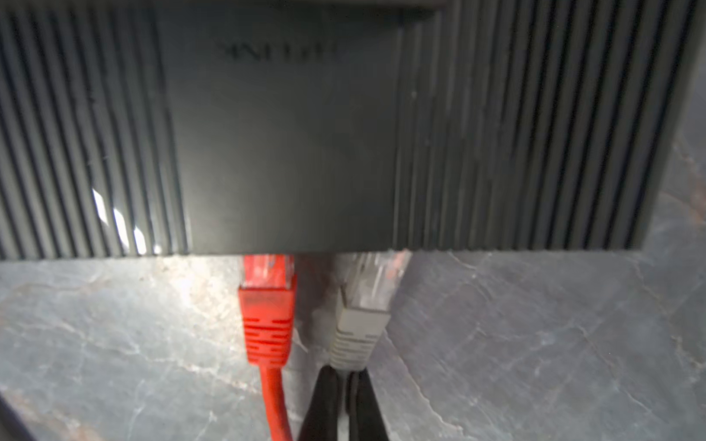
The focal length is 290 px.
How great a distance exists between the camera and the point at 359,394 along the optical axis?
0.253ft

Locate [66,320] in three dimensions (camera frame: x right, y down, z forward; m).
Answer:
(-0.088, 0.029, 0.086)

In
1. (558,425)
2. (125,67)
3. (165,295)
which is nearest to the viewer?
(125,67)

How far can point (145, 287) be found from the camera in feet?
0.278

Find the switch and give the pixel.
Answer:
(279, 123)

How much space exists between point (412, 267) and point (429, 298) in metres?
0.012

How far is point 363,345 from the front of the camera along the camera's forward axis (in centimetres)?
8.2

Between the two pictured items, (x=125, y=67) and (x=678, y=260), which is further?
(x=678, y=260)

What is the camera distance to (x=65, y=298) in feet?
0.275

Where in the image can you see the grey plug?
(362, 308)

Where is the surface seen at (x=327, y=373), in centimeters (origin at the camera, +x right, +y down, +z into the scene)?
(-0.8, 4.4, 8.9)

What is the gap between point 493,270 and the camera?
91 mm

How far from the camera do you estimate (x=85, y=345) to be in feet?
0.291

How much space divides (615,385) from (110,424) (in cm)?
17.6

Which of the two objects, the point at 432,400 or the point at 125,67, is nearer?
the point at 125,67

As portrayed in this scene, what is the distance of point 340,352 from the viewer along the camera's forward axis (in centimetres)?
8.3

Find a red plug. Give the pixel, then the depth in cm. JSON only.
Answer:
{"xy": [267, 308], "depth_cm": 6.8}

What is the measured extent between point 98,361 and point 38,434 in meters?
0.038

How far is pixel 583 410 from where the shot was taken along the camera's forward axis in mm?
109
